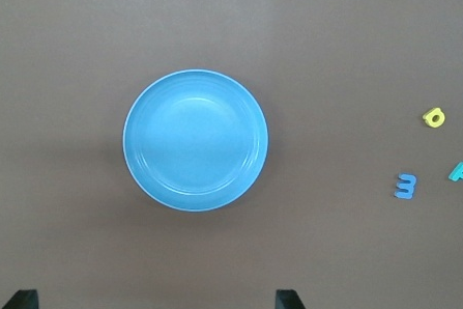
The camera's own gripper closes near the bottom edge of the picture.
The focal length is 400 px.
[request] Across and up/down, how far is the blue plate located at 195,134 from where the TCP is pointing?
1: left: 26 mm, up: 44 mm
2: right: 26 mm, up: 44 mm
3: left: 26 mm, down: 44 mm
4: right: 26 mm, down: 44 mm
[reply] 2
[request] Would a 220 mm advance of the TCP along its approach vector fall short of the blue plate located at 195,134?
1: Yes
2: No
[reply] 1
